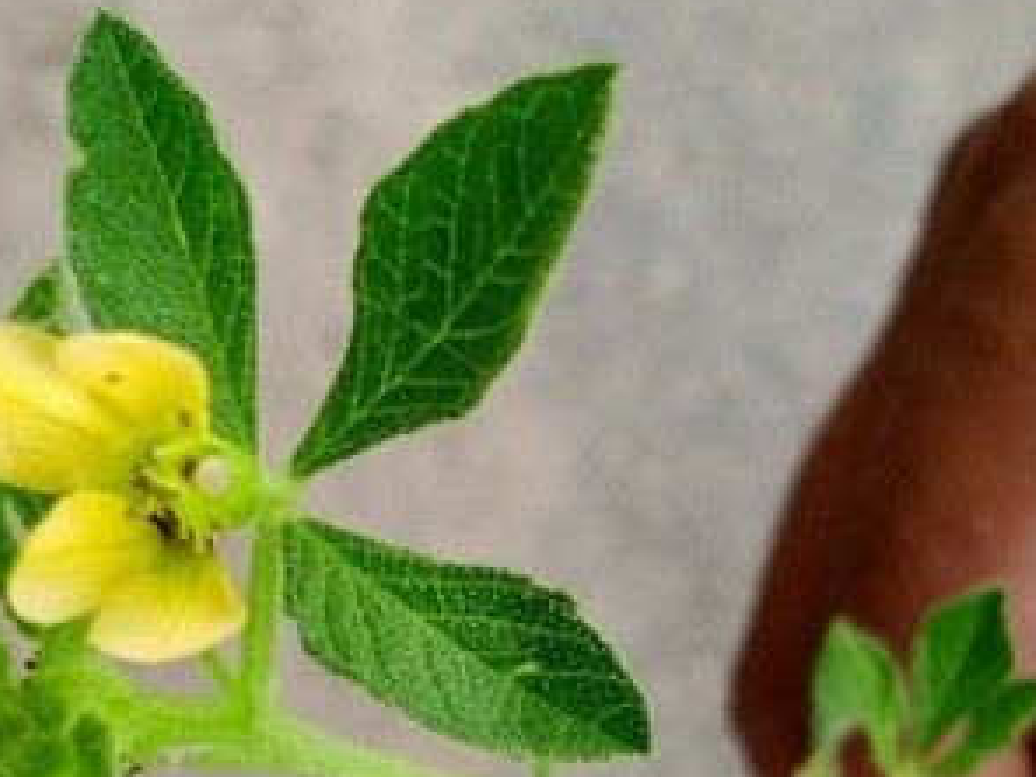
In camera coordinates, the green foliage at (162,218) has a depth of 291 mm.
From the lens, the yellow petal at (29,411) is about 285 mm away.
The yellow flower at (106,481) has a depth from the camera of 287 mm.
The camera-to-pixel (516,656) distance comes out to 287 mm.
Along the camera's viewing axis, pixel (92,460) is 287 mm out.
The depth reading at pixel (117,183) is 289 mm.
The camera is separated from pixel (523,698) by 286 mm.
